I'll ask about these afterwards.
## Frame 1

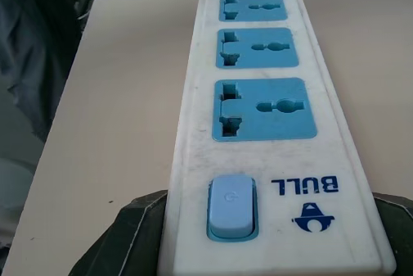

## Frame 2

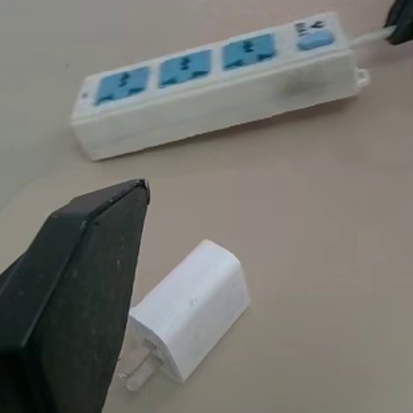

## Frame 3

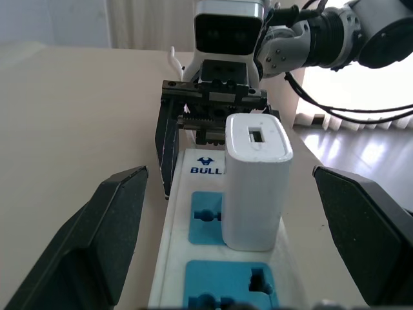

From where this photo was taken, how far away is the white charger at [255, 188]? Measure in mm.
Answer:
It's 93 millimeters away.
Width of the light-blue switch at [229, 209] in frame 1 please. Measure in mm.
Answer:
About 12 millimeters, judging by the image.
